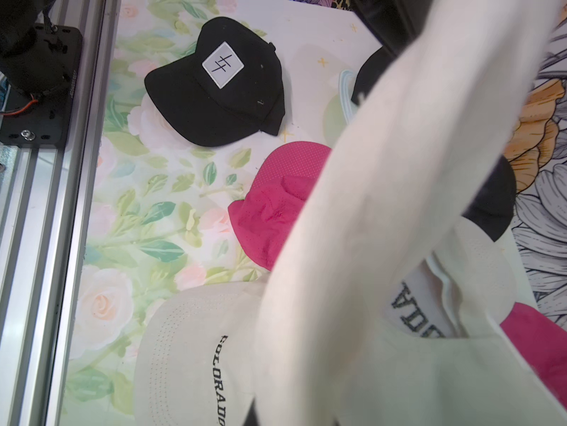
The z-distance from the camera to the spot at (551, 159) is 37.8 cm.
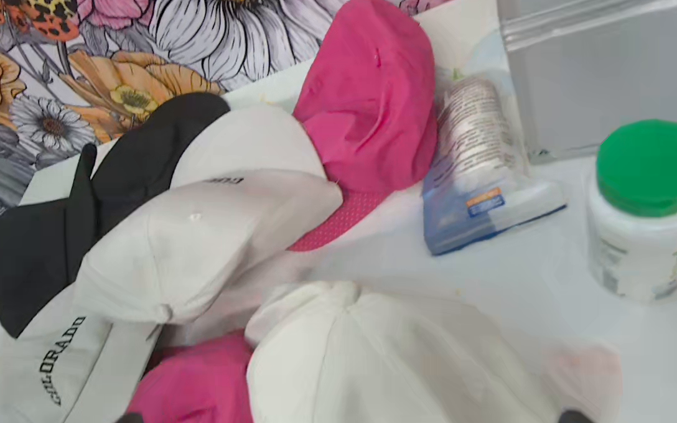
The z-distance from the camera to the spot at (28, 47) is 52.9 cm.
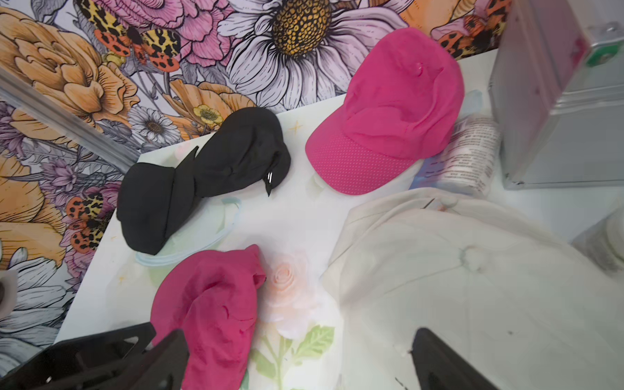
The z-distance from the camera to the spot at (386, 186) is 33.3 cm.
